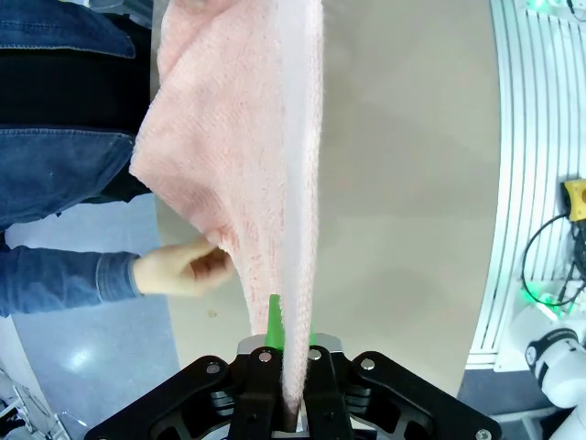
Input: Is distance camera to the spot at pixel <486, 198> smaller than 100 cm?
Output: Yes
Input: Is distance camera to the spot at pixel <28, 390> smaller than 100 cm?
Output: No
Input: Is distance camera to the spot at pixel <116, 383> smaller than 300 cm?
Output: Yes
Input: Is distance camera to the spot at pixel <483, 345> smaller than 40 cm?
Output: No
